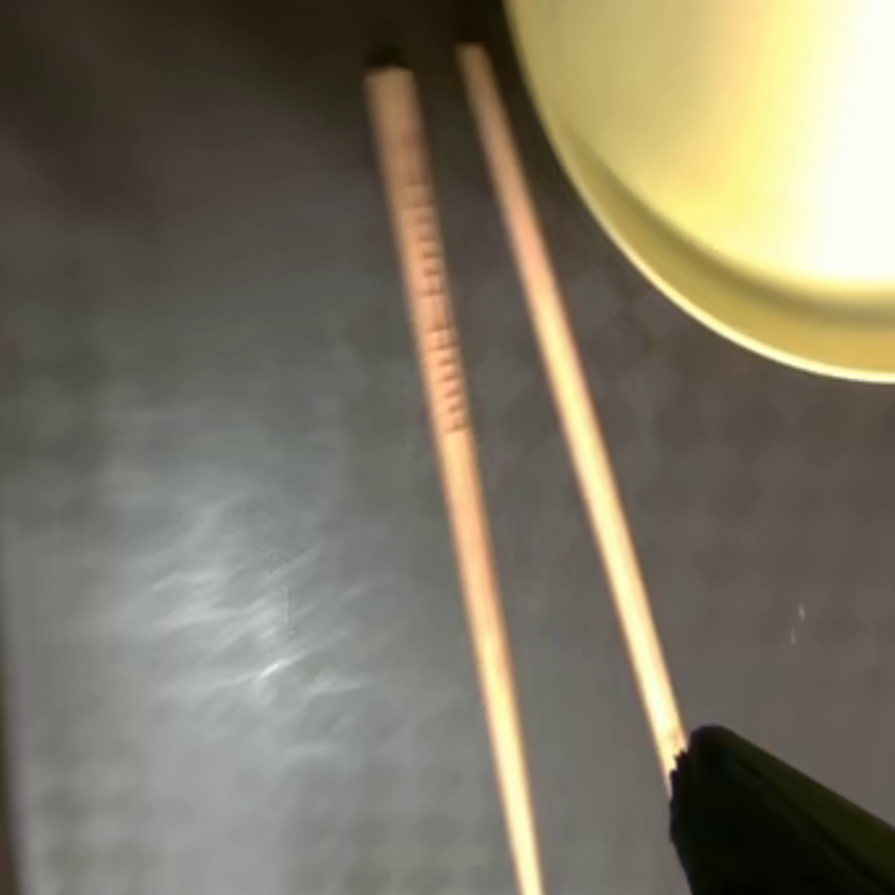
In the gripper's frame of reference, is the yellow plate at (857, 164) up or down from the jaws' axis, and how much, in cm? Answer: up by 5.2 cm
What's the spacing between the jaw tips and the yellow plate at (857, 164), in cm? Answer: ~17.0 cm
